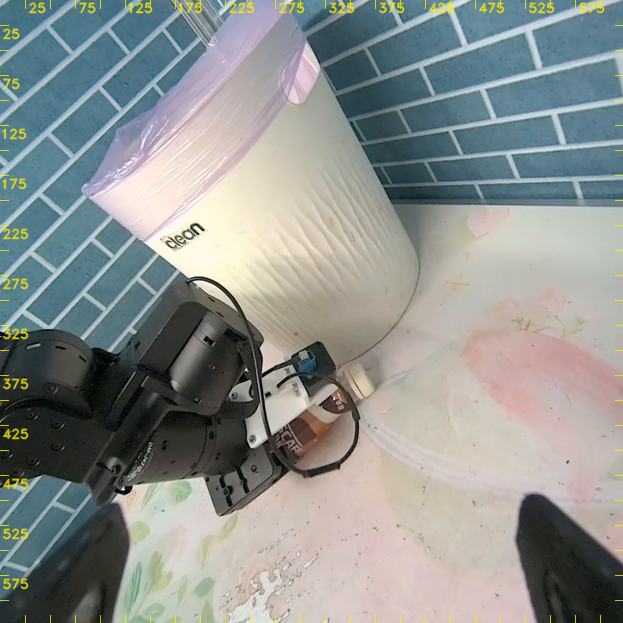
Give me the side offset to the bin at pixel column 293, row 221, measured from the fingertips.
1.8 cm left
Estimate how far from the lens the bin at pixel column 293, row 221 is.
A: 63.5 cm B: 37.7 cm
B
